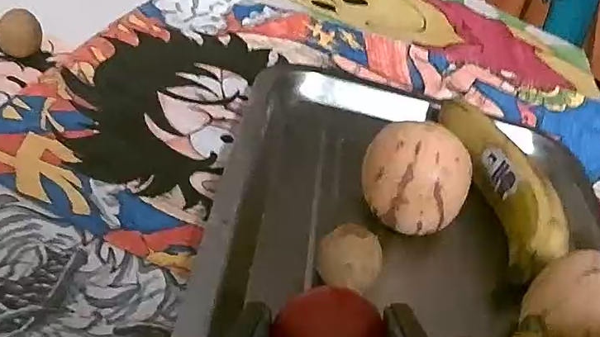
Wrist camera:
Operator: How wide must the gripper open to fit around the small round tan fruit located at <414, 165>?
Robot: around 0.051 m
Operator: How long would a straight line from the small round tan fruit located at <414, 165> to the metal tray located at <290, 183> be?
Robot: around 0.063 m
